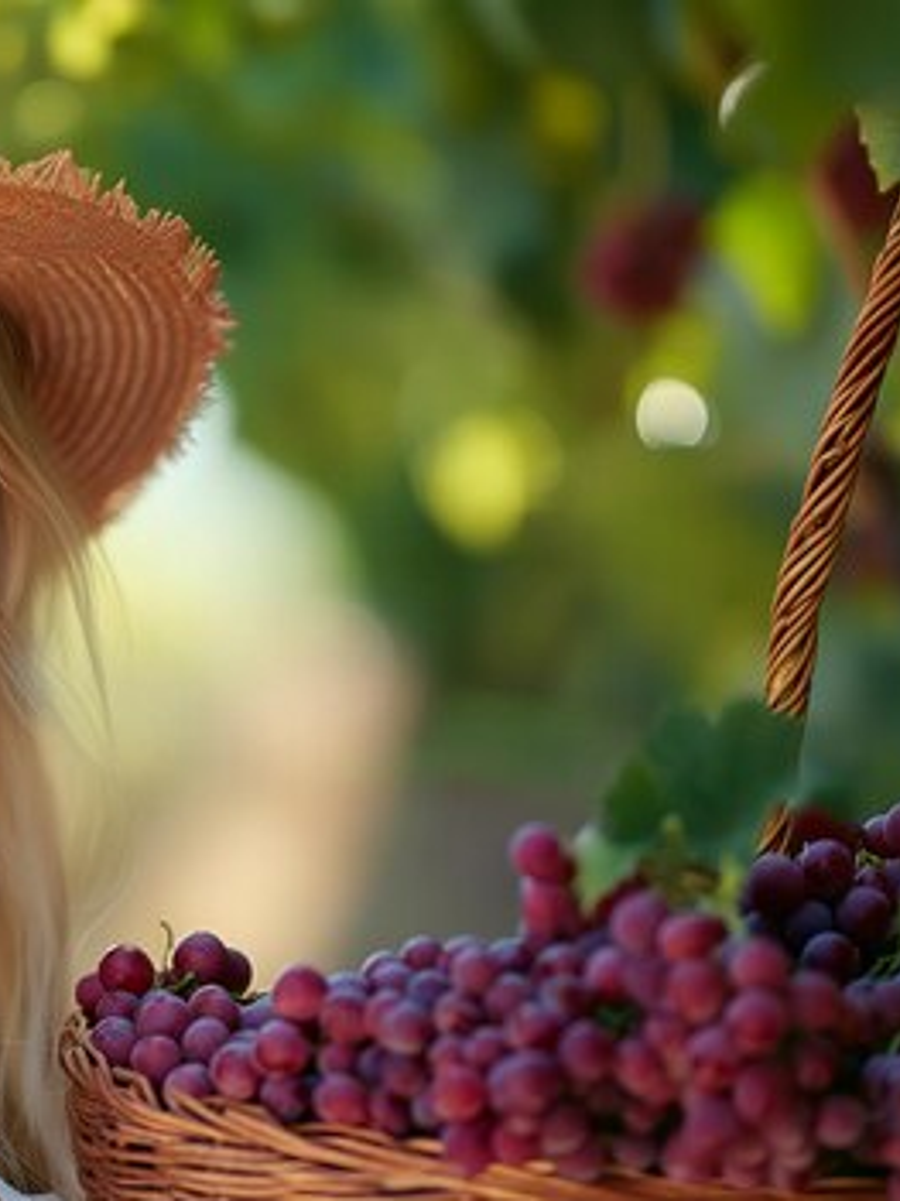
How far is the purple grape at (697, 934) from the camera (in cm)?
261.0
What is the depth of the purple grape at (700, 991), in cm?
260.3
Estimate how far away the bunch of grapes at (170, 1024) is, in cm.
278.2
